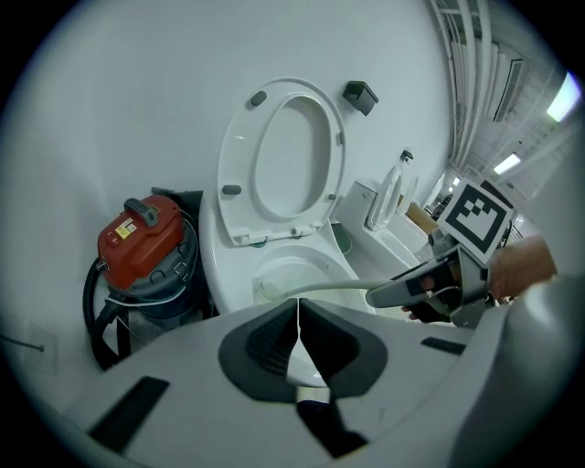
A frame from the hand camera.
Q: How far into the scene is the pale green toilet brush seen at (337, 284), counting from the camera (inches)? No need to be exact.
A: Around 8 in.
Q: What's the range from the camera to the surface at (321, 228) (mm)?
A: Looks like 518 mm.
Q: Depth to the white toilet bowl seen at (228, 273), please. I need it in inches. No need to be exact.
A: Close to 11 in.
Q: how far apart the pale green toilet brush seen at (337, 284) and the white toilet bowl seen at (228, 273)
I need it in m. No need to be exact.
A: Around 0.23 m.
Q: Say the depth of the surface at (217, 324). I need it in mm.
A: That's 64 mm.
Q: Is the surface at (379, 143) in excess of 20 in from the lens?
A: Yes
